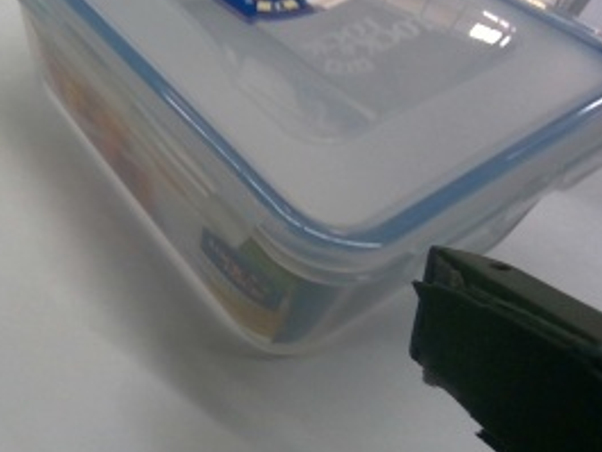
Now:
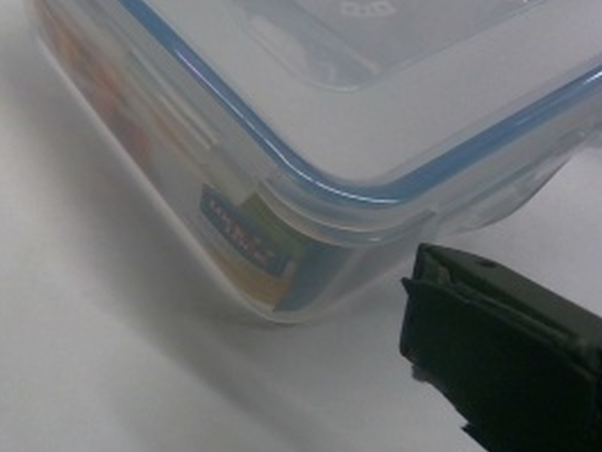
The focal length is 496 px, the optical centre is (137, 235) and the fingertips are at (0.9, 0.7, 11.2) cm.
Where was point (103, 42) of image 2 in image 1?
[108, 94]
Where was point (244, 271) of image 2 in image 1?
[241, 305]
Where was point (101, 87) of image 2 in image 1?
[105, 133]
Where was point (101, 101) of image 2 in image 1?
[105, 144]
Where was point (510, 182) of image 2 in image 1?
[482, 225]
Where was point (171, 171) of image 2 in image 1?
[172, 212]
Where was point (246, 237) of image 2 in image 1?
[243, 275]
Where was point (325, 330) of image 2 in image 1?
[319, 361]
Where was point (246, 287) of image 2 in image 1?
[244, 320]
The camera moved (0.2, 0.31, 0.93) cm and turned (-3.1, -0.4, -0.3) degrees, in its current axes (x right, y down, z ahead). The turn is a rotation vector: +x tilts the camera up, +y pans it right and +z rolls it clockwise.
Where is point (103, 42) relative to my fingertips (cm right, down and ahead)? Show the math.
In image 1: (108, 94)
Lens distortion: small
With the camera's turn undone = (108, 94) rotated by (3.1, 0.4, 0.3) degrees = (112, 64)
Parallax in y = 64 − 42 = 22 px
Pixels from centre = 64 − 235 = -171 px
Depth = (focal length × move down − pixels from centre × move ahead) ÷ parallax = (496 × 0.31 − (-171) × 0.93) ÷ 22 = (153.76 − (-159.03)) ÷ 22 = 312.79 ÷ 22 = 14.2 cm
Right of the camera = (x − centre x) × depth ÷ focal length = (103 − 137) × 14.2 ÷ 496 = -1.0 cm
Down from the camera = (y − centre y) × depth ÷ focal length = (42 − 235) × 14.2 ÷ 496 = -5.5 cm
Offset = (right, down, depth) − fingertips = (-1.0, -5.5, 14.2) − (0.9, 0.7, 11.2) = (-1.9, -6.2, 3.0) cm
If I closed now, would that point be between the fingertips? no
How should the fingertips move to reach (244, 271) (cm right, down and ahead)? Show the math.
In image 1: (241, 305)
Lens distortion: small
With the camera's turn undone = (241, 305) rotated by (3.1, 0.4, 0.3) degrees = (244, 278)
Parallax in y = 278 − 271 = 7 px, too small to triangulate
Estimated depth ≈ 14.0 cm
Right of the camera = (x − centre x) × depth ÷ focal length = (244 − 137) × 14.0 ÷ 496 = 3.0 cm
Down from the camera = (y − centre y) × depth ÷ focal length = (271 − 235) × 14.0 ÷ 496 = 1.0 cm
Offset = (right, down, depth) − fingertips = (3.0, 1.0, 14.0) − (0.9, 0.7, 11.2) = (2.1, 0.3, 2.8) cm
If I closed now, would that point be between the fingertips? no
